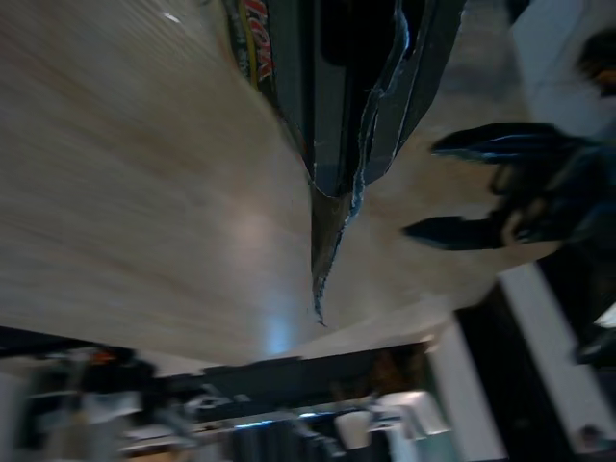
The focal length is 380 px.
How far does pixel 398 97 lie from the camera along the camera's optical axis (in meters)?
0.068

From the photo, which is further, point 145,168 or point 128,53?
point 145,168

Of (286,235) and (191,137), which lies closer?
(191,137)

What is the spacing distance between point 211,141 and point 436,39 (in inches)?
10.46

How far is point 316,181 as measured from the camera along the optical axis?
85 mm

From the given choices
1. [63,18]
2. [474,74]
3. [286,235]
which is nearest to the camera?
[63,18]

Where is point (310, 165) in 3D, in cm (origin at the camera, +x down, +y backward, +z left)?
(-1.5, -8.0, -0.1)

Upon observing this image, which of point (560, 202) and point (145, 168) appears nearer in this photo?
point (560, 202)

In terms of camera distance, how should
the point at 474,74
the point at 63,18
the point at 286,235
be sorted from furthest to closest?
the point at 286,235 → the point at 474,74 → the point at 63,18

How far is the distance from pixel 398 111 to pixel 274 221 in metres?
0.349

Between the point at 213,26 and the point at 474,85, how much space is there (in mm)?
192

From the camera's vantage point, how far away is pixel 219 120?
0.946 ft

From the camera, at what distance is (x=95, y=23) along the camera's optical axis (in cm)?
21.9

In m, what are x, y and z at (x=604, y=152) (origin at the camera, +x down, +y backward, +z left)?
(-0.048, -0.216, -0.170)

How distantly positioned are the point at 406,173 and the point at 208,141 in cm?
18.6

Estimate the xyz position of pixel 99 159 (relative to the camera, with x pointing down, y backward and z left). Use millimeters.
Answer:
(-63, -307, 168)

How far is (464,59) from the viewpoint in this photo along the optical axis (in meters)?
0.266

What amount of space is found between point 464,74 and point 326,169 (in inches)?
9.73

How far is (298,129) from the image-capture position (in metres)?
0.073

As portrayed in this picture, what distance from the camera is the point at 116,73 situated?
246 millimetres

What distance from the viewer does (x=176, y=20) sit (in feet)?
0.731

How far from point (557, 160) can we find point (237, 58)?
0.683 feet

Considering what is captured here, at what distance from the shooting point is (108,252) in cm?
43.2
